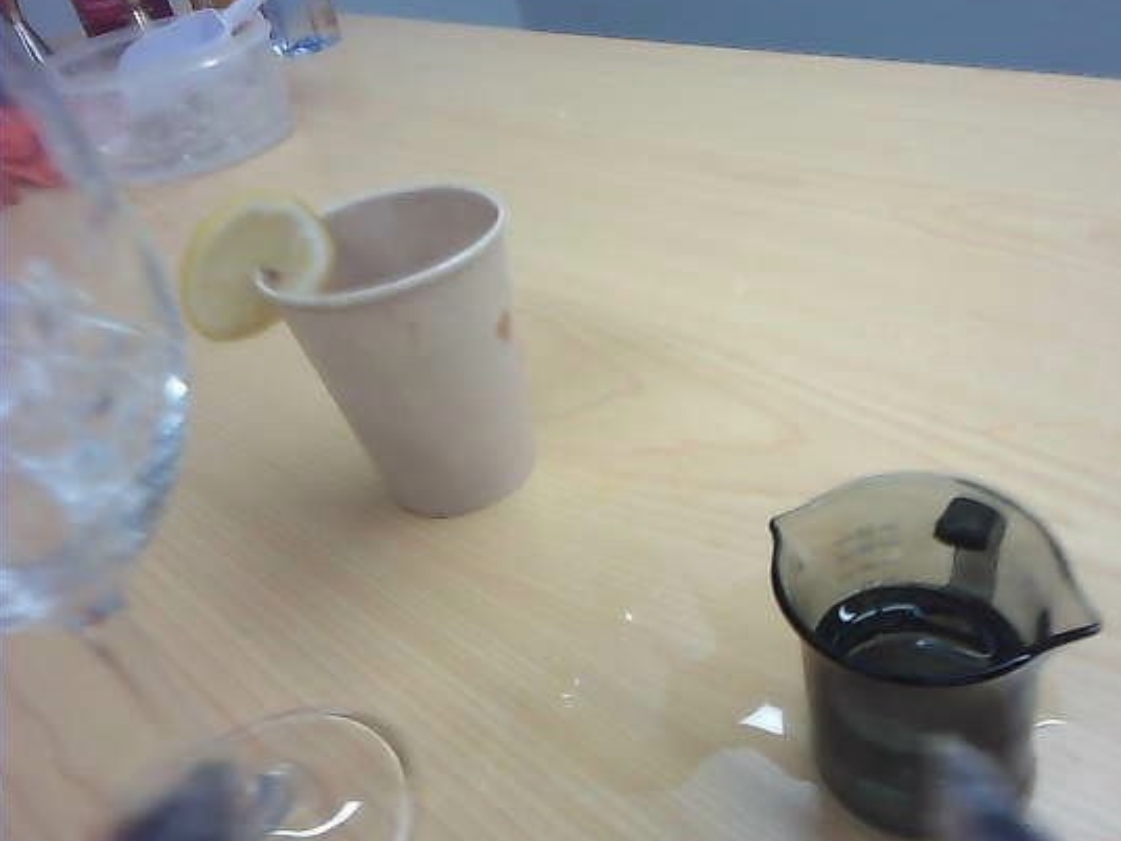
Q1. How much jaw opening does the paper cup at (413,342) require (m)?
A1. 0.063 meters

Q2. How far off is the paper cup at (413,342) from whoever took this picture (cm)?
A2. 27.5 centimeters

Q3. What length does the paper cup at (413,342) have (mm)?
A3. 108 millimeters

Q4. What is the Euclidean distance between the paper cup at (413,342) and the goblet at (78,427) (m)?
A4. 0.133 meters

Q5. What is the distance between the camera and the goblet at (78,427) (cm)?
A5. 14.5 centimeters

